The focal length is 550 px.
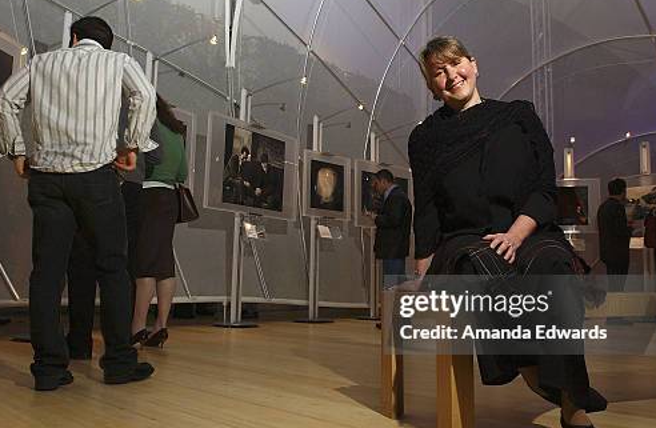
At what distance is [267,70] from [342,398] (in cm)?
754

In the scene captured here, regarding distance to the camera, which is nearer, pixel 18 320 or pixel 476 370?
pixel 476 370

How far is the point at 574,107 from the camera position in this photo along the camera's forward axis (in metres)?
14.3

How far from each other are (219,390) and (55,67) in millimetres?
2001

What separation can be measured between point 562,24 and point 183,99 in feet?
33.4

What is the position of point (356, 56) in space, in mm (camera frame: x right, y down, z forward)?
(583, -3228, 11457)

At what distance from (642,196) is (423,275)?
1128 cm

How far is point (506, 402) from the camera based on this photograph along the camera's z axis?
2858 millimetres

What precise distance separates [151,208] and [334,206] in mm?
4912

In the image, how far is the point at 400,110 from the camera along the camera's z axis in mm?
12076

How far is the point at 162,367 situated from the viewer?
12.3 ft

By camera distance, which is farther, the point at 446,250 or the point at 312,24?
the point at 312,24

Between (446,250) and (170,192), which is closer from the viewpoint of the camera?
(446,250)

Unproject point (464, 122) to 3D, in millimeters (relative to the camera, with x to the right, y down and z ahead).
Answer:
(550, -371, 2260)

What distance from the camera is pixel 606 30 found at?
1389cm

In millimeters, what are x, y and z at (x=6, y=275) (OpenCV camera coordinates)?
(-3277, 624, 5515)

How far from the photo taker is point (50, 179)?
294cm

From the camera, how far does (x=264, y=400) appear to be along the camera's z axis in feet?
8.98

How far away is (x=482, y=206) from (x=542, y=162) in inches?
11.4

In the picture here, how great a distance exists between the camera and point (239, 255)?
24.6 ft

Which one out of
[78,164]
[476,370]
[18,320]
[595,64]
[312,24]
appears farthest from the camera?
[595,64]

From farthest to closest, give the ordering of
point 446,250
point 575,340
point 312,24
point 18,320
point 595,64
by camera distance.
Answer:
1. point 595,64
2. point 312,24
3. point 18,320
4. point 446,250
5. point 575,340

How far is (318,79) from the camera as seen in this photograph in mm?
10589
